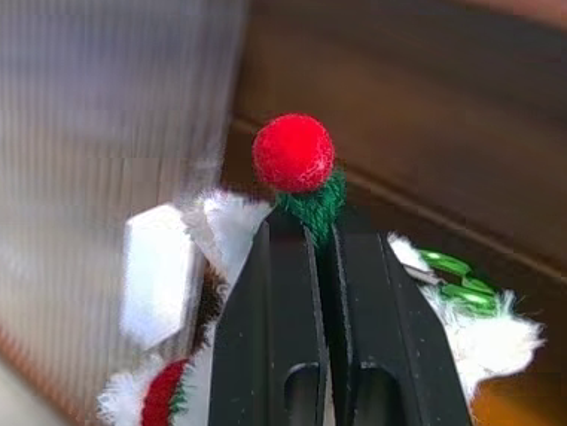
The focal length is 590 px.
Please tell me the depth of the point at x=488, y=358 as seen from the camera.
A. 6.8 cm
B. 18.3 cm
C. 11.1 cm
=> C. 11.1 cm
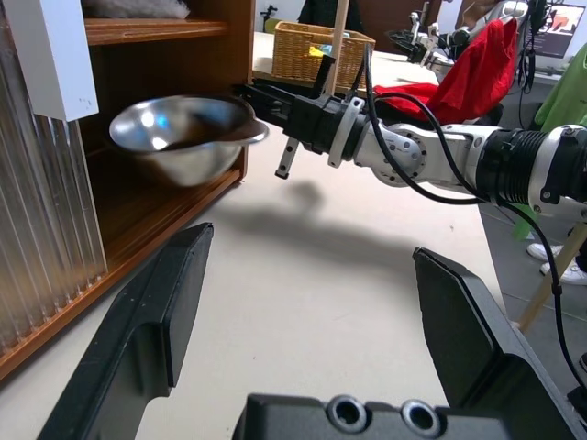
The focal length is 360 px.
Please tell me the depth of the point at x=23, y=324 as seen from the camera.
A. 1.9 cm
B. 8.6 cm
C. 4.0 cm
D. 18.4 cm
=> D. 18.4 cm
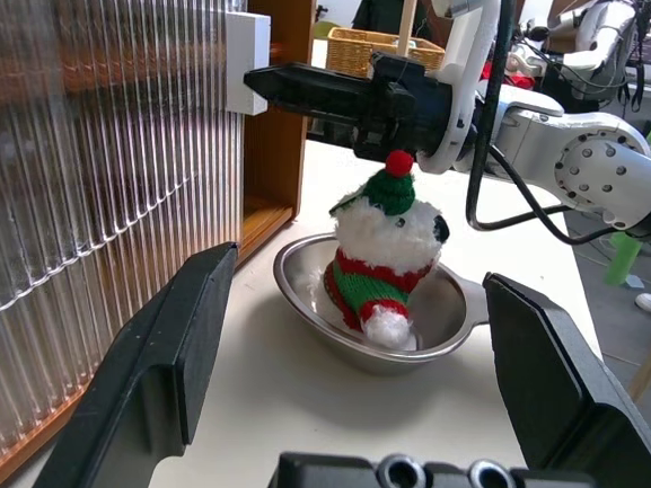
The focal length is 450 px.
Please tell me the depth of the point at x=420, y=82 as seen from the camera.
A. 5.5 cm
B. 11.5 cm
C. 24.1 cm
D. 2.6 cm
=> C. 24.1 cm
